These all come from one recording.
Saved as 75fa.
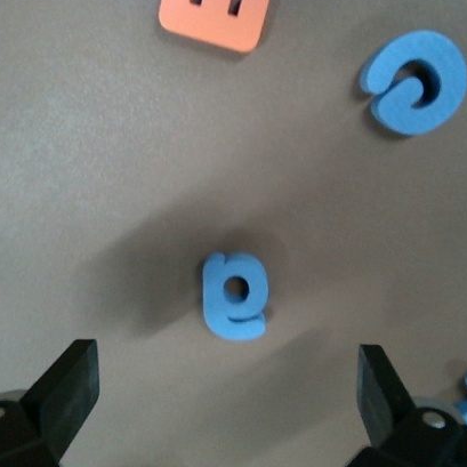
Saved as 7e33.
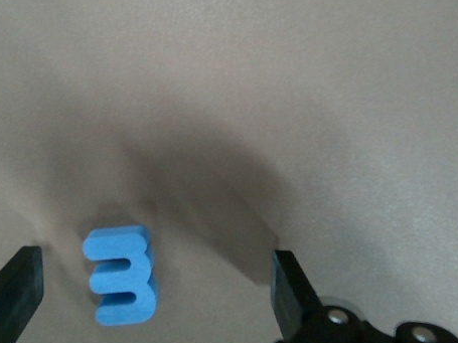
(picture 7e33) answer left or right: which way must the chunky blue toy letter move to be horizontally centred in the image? Right.
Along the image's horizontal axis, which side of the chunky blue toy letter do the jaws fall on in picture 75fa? Left.
